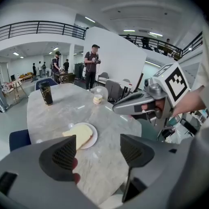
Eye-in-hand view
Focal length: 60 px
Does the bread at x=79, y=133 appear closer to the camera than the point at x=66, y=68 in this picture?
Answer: Yes
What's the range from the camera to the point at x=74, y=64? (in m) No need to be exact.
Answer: 3.15 m.
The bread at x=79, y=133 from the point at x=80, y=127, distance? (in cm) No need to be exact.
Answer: I get 4 cm.
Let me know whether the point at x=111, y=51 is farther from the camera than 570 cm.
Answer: No
